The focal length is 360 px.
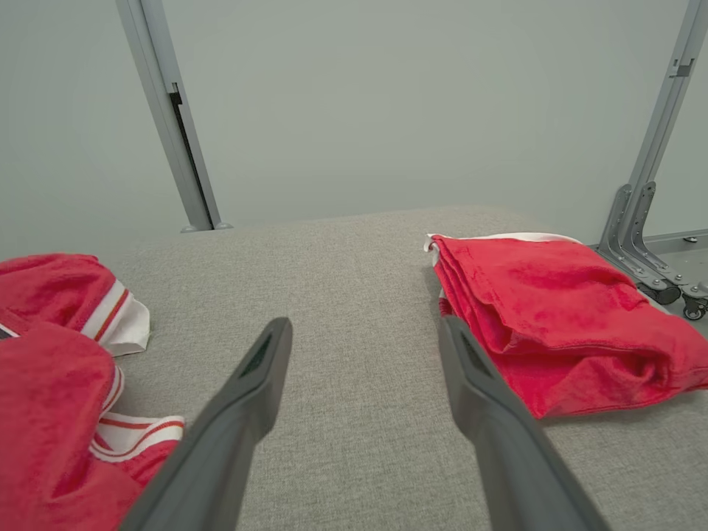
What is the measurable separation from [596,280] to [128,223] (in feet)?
2.770

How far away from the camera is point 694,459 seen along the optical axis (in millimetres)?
179

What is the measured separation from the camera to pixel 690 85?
809mm

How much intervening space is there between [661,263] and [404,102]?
2.592 feet

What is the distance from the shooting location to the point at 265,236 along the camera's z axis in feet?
1.424

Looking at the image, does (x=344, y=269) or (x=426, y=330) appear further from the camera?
(x=344, y=269)

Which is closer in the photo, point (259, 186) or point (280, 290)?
point (280, 290)

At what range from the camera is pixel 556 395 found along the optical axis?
0.186 metres

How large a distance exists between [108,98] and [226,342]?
0.647m

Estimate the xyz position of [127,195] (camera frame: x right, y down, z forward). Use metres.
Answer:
(-0.464, -0.141, 0.758)

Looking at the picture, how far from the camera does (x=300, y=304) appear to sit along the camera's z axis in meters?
0.297

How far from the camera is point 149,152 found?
72.7 centimetres

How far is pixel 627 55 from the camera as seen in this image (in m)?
0.761

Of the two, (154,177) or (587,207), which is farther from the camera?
(587,207)

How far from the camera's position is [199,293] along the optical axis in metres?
0.316

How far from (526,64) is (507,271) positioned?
0.684 metres

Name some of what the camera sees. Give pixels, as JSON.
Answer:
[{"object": "jersey", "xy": [19, 369]}]

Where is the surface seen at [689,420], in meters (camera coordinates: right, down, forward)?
(0.197, 0.091, 0.199)
